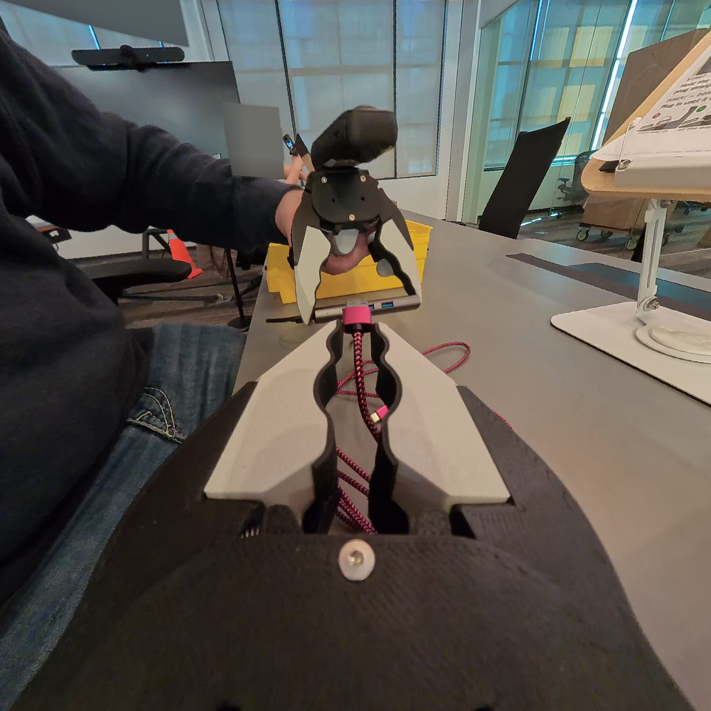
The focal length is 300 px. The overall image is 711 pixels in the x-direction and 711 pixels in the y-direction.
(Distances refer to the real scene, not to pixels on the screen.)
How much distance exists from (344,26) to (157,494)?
232.70 inches

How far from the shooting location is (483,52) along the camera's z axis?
4.12m

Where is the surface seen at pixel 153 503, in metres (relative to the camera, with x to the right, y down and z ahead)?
(-0.041, 0.030, 0.061)

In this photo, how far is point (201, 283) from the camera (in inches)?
125.02

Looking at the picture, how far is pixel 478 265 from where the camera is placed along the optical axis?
659mm

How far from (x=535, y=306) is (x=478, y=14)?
5693mm

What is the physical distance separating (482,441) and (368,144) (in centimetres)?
22.8

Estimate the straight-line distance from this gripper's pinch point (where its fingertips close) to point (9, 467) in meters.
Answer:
0.22

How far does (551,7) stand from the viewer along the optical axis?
3.96 meters

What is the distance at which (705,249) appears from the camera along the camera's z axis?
2942 millimetres

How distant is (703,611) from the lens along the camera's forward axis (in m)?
0.14

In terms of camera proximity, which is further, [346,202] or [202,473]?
[346,202]

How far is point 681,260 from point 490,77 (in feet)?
11.76

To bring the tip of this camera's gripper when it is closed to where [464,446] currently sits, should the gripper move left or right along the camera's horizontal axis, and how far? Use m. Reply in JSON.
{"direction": "right", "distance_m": 0.027}

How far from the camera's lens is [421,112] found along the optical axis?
4.64 meters

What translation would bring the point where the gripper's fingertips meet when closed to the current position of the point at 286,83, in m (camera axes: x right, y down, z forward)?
(-0.953, -3.763, 3.985)

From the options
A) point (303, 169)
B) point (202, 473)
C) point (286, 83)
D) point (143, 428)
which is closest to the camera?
point (202, 473)

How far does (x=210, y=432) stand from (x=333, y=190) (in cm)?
27.8

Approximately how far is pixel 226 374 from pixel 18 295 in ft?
0.67

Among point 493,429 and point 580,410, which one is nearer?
point 493,429

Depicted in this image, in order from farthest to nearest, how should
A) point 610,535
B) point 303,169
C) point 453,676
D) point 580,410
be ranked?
point 303,169, point 580,410, point 610,535, point 453,676

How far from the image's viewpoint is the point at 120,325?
0.949 ft

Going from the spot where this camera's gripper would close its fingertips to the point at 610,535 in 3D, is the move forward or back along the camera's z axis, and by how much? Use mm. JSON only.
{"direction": "forward", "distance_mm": 21}

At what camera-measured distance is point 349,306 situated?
0.16m

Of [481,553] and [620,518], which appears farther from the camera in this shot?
[620,518]

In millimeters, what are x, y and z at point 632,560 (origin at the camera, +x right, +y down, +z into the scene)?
(150, 111, 161)

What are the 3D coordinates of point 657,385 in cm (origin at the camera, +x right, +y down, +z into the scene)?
(28.5, 2.8, 28.1)
